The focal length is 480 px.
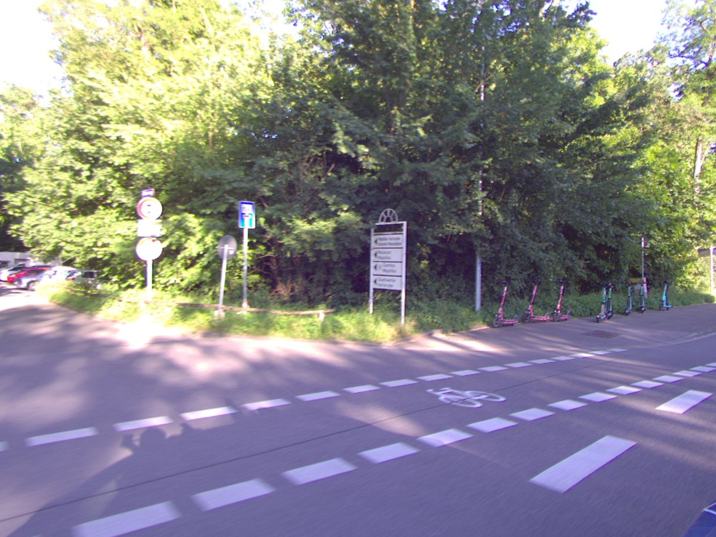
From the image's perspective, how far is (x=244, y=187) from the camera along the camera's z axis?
14.3 metres

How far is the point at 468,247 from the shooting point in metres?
15.6

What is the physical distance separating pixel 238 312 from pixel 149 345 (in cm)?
251

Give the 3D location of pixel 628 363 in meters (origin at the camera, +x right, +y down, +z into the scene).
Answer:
(4.54, 1.54, 8.36)

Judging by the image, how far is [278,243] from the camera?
1466cm

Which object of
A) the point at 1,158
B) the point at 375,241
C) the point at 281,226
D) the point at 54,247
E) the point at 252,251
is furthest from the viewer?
the point at 1,158

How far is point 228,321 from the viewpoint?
11.3m

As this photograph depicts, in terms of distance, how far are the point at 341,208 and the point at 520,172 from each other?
5.63 m

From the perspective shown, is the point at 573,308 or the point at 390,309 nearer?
the point at 390,309

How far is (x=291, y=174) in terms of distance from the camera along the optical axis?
13317 mm

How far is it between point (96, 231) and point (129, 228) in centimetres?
142

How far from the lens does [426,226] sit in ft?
40.2

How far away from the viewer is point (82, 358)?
7663mm

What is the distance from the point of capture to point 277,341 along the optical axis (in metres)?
10.1

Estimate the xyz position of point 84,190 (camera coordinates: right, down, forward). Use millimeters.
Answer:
(-9773, -2701, 16706)

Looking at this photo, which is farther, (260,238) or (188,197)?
(188,197)

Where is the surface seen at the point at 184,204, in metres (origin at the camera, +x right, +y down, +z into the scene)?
(-5.21, -1.84, 14.23)

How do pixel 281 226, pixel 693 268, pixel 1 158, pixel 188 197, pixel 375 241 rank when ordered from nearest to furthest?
1. pixel 375 241
2. pixel 281 226
3. pixel 188 197
4. pixel 693 268
5. pixel 1 158

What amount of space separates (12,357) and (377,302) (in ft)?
27.4

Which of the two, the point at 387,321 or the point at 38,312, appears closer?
the point at 387,321

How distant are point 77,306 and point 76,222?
285 cm

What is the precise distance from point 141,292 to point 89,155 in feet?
22.6

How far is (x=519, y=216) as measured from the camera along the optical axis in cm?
1487
